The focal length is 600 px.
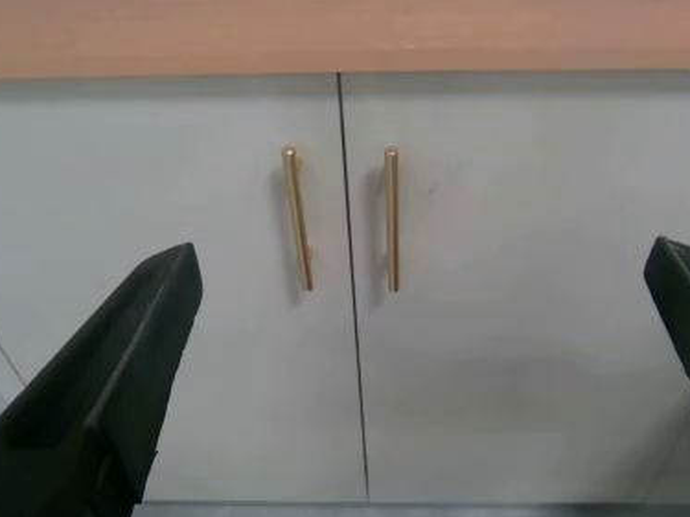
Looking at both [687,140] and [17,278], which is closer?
[687,140]

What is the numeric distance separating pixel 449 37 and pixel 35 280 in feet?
1.393

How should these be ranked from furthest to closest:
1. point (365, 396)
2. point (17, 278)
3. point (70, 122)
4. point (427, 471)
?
point (427, 471) > point (365, 396) > point (17, 278) > point (70, 122)

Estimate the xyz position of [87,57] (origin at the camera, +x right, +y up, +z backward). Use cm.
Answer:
(-17.3, 13.5, -42.2)

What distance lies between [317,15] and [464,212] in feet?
0.640

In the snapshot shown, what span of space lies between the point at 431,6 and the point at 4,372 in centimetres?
56.4

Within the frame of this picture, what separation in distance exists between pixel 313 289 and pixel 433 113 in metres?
0.208

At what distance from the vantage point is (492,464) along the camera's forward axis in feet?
2.553

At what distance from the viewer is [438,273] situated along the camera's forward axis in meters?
0.556

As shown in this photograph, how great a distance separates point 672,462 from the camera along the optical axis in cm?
75.5

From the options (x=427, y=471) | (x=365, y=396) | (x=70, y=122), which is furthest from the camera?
(x=427, y=471)

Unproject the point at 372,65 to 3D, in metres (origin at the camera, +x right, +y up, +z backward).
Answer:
(0.019, 0.131, -0.414)

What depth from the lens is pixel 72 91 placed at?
44.7 centimetres

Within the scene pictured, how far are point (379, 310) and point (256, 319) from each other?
123 millimetres

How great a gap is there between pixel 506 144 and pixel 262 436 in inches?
18.65

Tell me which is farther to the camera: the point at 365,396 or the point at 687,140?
the point at 365,396

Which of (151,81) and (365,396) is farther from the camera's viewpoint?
(365,396)

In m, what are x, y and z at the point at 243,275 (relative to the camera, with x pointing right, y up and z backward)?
(-0.093, -0.016, -0.561)

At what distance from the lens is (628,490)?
0.810m

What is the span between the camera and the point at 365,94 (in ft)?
1.451

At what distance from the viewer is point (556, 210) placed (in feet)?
1.660

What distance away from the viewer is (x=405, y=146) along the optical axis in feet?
1.538

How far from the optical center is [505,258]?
1.777 feet
